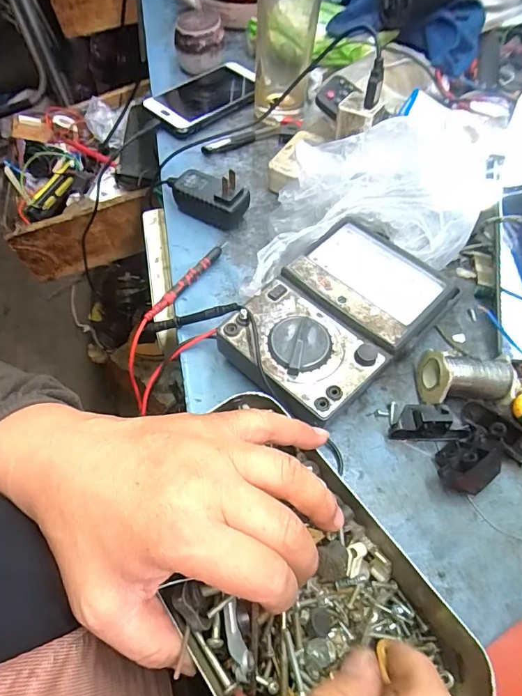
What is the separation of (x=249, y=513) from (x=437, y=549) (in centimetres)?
16.9

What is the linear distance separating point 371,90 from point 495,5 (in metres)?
0.351

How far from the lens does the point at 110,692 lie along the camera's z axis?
207 millimetres

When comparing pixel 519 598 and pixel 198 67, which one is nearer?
pixel 519 598

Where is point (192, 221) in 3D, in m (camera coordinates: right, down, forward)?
(-0.073, -0.128, 0.465)

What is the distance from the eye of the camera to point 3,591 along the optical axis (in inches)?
6.91

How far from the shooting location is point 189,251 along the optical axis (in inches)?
17.37

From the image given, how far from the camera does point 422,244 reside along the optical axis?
1.250 feet

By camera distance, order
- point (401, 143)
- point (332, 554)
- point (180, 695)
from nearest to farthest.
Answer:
point (332, 554), point (180, 695), point (401, 143)

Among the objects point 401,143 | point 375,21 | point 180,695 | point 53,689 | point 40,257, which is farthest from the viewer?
point 40,257

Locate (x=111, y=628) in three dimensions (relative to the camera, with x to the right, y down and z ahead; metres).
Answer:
(-0.068, 0.128, 0.186)

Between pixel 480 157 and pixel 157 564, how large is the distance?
16.99 inches

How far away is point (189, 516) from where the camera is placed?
0.594ft

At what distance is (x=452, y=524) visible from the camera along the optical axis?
30.4 centimetres

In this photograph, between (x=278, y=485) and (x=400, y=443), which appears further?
(x=400, y=443)

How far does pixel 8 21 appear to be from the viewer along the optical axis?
164.4cm

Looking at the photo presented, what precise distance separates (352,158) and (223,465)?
262 mm

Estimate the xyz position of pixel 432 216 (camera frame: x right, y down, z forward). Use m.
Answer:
(0.130, -0.098, 0.356)

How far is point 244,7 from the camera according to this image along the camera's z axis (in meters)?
0.674

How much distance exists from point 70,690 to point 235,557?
103 mm

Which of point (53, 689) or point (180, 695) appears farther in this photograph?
point (180, 695)

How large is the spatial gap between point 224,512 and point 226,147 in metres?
0.458

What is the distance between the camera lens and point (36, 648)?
17.1 centimetres
